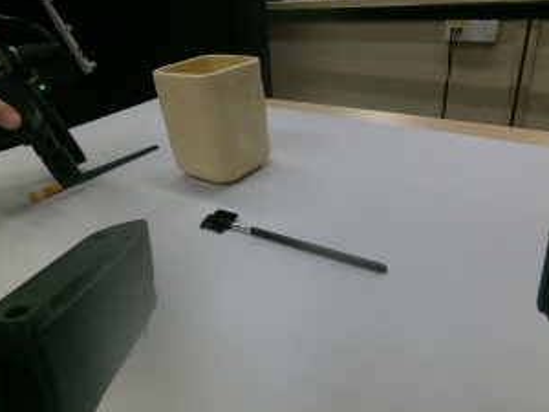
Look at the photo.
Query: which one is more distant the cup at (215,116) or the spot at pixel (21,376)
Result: The cup at (215,116) is further away.
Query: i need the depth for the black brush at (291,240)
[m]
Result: I'd say 0.303 meters.
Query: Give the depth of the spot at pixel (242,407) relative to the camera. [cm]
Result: About 19.5 centimeters from the camera.
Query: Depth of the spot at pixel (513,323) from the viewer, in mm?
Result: Roughly 211 millimeters.
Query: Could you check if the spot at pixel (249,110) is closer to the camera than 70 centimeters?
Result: yes
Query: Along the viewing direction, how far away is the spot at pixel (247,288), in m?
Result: I'd estimate 0.268 meters.
